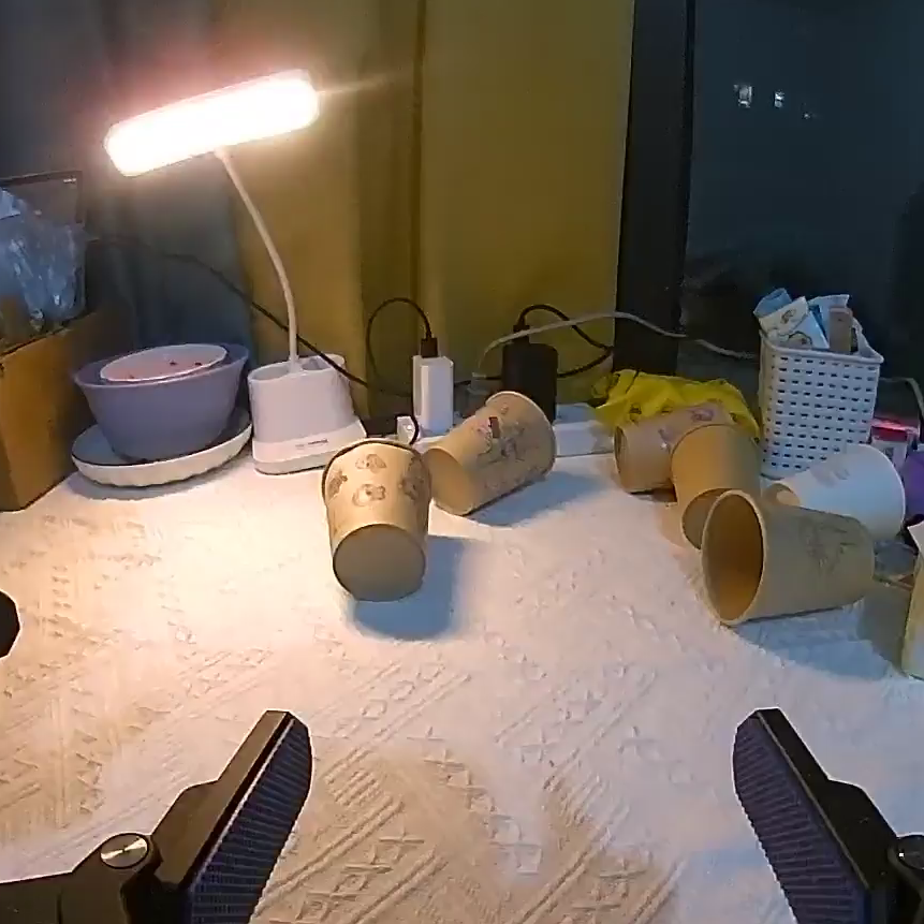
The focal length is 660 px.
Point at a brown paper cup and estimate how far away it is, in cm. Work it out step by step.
Location: (504, 449)
Opposite edges: (470, 416), (507, 493)
Apparent size = √((507 - 470)² + (493 - 416)²) = 85 px
Physical size ≈ 6.1 cm
Depth = focal length × physical size / apparent size = 660 × 6.1 / 85 = 47.4 cm
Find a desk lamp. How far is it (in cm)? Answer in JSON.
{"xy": [302, 405], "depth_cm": 55.6}
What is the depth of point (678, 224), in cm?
58.1
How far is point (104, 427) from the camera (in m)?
0.487
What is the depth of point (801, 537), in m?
0.318
